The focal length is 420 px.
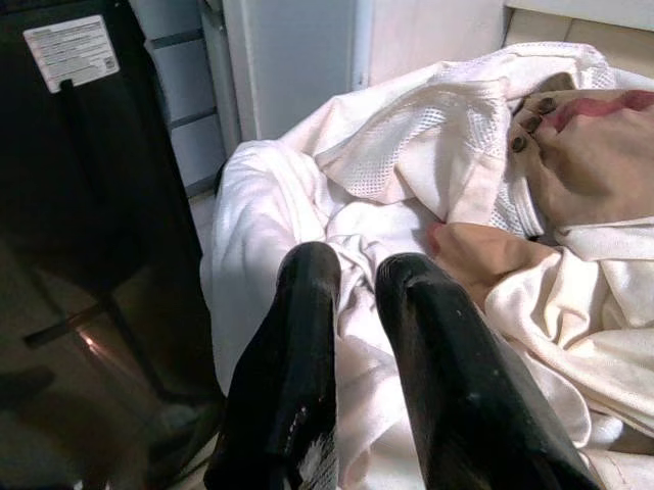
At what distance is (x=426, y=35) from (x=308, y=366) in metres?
0.332

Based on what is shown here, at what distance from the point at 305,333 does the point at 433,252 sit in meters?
0.179

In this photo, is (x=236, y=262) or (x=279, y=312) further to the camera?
(x=236, y=262)

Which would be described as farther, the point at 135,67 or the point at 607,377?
the point at 135,67

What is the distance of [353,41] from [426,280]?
31.1 centimetres

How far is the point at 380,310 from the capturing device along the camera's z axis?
96 millimetres

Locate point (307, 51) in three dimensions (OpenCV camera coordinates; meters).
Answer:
(-0.018, -0.172, 0.379)

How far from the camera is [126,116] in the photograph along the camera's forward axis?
39.5 centimetres

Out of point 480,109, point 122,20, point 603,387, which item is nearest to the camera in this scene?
point 603,387

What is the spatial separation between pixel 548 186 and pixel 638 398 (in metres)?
0.118

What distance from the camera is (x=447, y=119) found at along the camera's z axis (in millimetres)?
238

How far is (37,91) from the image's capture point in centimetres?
33.3

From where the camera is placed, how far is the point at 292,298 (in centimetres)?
7.5

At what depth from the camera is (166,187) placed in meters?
0.469

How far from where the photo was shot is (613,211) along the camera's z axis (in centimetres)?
19.9

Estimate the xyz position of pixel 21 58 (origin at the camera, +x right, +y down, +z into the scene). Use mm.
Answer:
(-233, -138, 316)

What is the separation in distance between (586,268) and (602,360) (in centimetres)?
4.4

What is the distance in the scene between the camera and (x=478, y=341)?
2.53 inches

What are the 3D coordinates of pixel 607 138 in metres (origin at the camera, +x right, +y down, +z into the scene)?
(0.148, -0.053, 0.217)

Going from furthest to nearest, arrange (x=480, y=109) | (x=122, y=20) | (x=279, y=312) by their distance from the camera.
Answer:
(x=122, y=20), (x=480, y=109), (x=279, y=312)

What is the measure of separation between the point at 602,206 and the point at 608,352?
7.6cm

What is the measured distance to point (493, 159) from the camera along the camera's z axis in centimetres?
22.3

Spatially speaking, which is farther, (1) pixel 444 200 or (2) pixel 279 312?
(1) pixel 444 200
